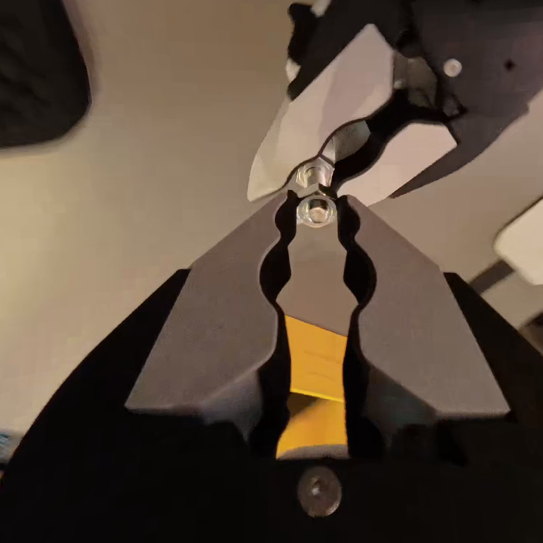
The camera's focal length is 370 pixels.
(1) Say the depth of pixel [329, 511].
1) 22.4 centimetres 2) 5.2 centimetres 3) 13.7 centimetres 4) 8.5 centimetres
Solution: 2) 5.2 centimetres
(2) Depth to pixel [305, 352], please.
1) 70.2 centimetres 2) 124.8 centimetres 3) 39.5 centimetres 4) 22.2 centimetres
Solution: 3) 39.5 centimetres
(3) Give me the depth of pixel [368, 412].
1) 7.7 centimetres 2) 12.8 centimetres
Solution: 1) 7.7 centimetres
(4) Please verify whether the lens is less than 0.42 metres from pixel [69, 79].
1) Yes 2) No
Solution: 1) Yes
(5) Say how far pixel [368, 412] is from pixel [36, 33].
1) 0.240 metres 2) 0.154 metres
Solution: 1) 0.240 metres
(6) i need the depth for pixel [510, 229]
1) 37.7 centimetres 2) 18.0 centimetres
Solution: 1) 37.7 centimetres
